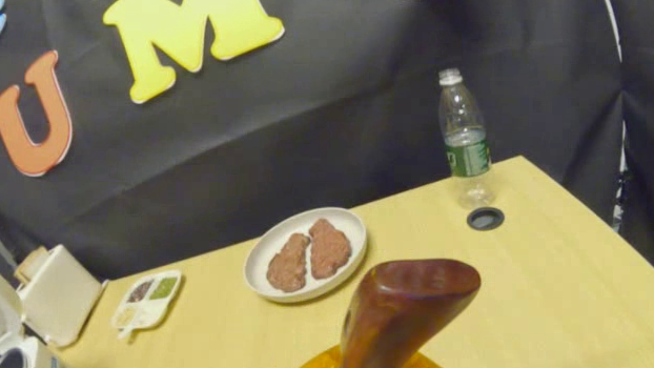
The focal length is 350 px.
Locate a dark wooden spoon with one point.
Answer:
[408,307]

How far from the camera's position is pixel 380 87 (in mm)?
605

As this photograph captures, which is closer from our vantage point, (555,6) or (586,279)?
(586,279)

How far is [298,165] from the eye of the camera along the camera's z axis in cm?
66.4

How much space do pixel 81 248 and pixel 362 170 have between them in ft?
2.556

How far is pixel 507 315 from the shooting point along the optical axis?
0.271 metres

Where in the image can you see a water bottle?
(464, 133)

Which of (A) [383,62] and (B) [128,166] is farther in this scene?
(B) [128,166]

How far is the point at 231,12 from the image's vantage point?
567 mm

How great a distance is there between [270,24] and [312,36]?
0.287 ft

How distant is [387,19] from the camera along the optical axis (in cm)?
55.5

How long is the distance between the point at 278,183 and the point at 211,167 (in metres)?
0.144

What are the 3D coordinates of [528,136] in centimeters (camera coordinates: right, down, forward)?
(42.7, -12.7, 62.8)

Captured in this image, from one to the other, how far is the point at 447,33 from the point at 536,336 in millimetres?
588

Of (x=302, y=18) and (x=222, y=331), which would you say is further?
(x=302, y=18)

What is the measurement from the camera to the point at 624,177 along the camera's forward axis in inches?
25.56

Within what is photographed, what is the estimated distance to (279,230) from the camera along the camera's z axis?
57.2 cm

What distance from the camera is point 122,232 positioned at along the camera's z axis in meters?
0.717

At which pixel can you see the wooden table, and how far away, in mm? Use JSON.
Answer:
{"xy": [592, 332], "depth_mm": 203}

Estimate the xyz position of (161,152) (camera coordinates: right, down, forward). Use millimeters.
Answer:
(-354, -81, 657)
